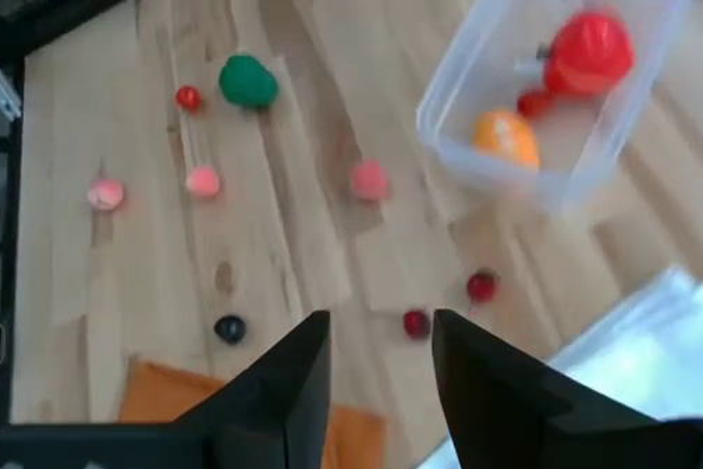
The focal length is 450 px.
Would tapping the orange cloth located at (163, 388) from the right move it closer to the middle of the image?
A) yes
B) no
B
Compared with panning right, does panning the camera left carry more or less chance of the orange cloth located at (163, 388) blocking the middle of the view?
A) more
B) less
A
